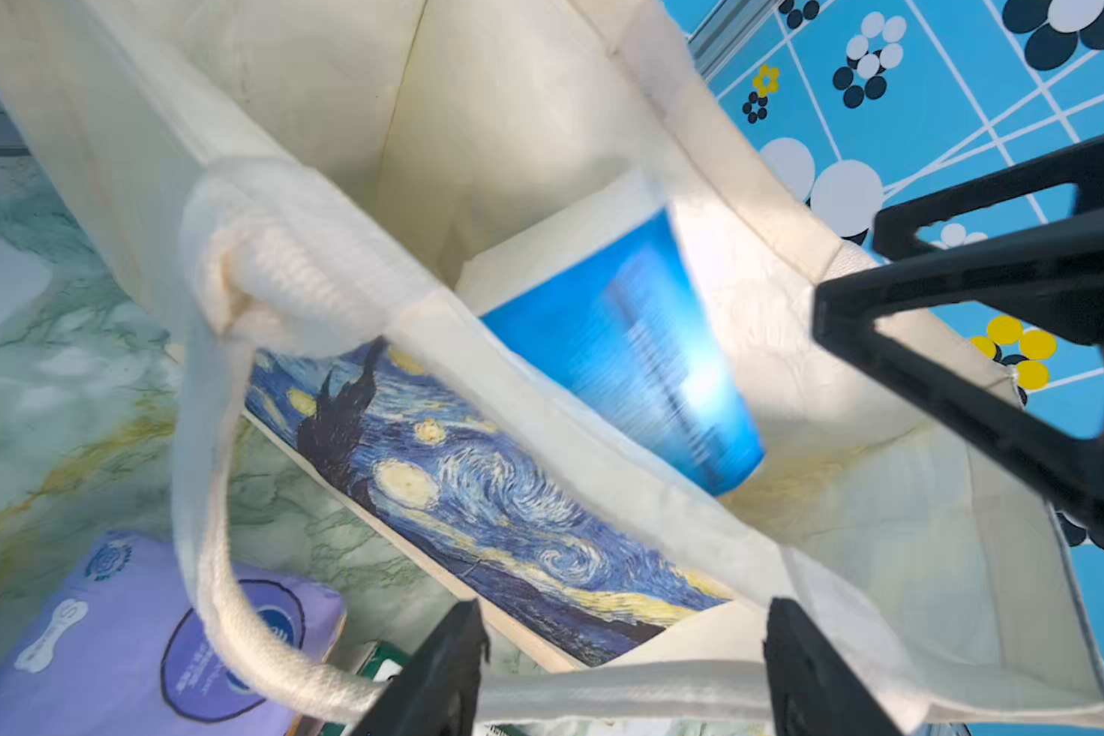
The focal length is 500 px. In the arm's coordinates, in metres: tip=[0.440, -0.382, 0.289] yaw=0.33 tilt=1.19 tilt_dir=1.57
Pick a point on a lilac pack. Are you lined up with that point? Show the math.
Lilac pack: at (109, 722)
Spot straight below the gripper: (307, 679)
Offset right in the image ≈ -0.071 m
Offset up in the image ≈ -0.015 m
Image right, in the arm's axes = (cos(yaw), sin(yaw)) = (cos(0.33), sin(0.33)) = (0.946, 0.324)
Image up, in the arm's axes = (-sin(yaw), cos(yaw)) = (-0.324, 0.946)
Move = offset right · image right + offset up · image up = -0.071 · (0.946, 0.324) + (-0.015) · (-0.324, 0.946) = (-0.062, -0.037) m
Goal = tip + move = (0.440, -0.382) + (-0.062, -0.037) = (0.378, -0.419) m
Distance to move = √((-0.062)² + (-0.037)²) = 0.072 m
Lined up (within 0.02 m)? 0.072 ≥ 0.02, so no
